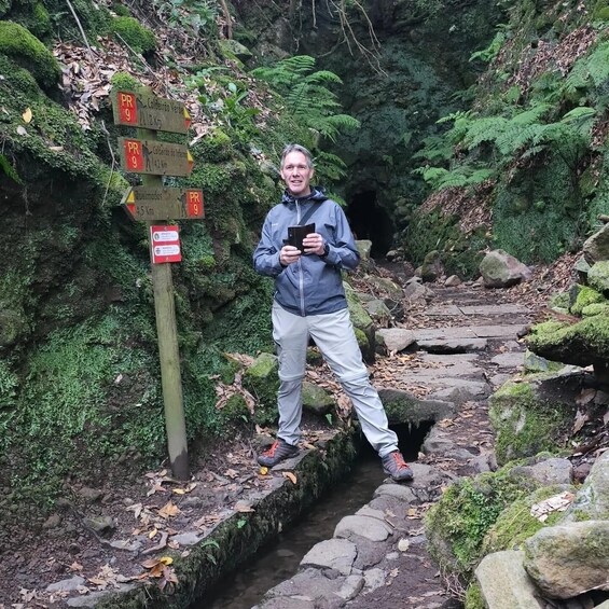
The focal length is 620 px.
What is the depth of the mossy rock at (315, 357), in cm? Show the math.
Endpoints: (315, 346), (315, 365)
Actual span ≈ 17.8 cm
Span in pixels = 365 - 346 = 19 px
Depth = focal length * actual span / span in pixels = 620 * 17.8 / 19 = 580.8 cm
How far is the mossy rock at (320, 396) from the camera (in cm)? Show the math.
Endpoints: (318, 385), (318, 415)
Actual span ≈ 24.2 cm
Span in pixels = 415 - 385 = 30 px
Depth = focal length * actual span / span in pixels = 620 * 24.2 / 30 = 500.1 cm
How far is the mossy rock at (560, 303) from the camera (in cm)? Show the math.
Endpoints: (547, 303), (569, 303)
Actual span ≈ 19.8 cm
Span in pixels = 569 - 547 = 22 px
Depth = focal length * actual span / span in pixels = 620 * 19.8 / 22 = 558.0 cm
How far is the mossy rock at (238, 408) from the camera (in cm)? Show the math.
Endpoints: (221, 411), (250, 411)
Actual span ≈ 22.5 cm
Span in pixels = 250 - 221 = 29 px
Depth = focal length * actual span / span in pixels = 620 * 22.5 / 29 = 481.0 cm
